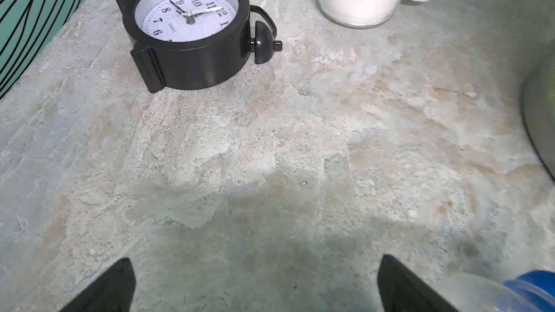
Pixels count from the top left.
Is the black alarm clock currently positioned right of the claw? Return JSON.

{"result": false}

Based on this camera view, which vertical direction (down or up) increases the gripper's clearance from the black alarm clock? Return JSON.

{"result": "down"}

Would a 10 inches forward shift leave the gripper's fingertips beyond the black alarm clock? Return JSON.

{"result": true}

